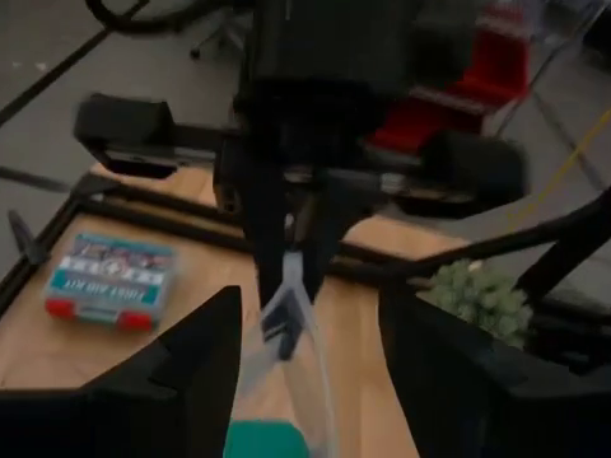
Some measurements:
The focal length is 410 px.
<question>Depth to the spot at pixel (477,103), please.</question>
<answer>1.916 m</answer>
<question>If I'm looking through this camera, how far away is the spot at pixel (471,437)?</question>
<answer>0.068 m</answer>
<question>For this image, determine the depth of the spot at pixel (307,295).</question>
<answer>0.177 m</answer>
<question>quick q: the spot at pixel (404,274) under 1 m from the cam? Yes or no?</question>
<answer>yes</answer>
<question>Quick one: how much further out is the spot at pixel (211,70) than the spot at pixel (603,201)?</question>
<answer>2.268 m</answer>
<question>Between the spot at pixel (603,201) and the spot at pixel (471,437), how far is it?</question>
<answer>0.616 m</answer>
<question>Estimate depth: the spot at pixel (526,216).</question>
<answer>2.508 m</answer>
<question>What's the 3D distance the spot at pixel (307,295) to the spot at pixel (477,103)?</question>
<answer>1.995 m</answer>
